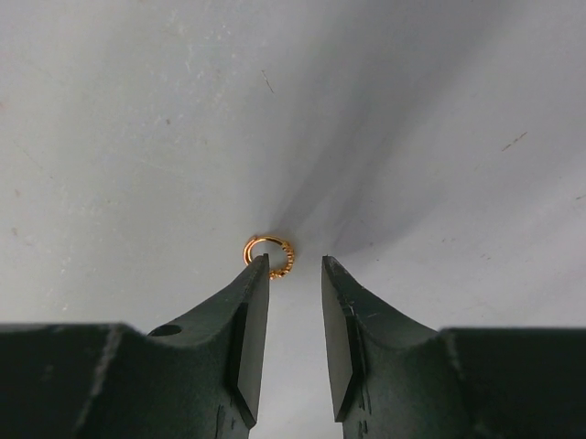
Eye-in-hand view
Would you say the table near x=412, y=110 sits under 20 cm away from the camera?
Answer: Yes
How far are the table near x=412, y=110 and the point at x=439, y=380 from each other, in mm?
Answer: 107 mm
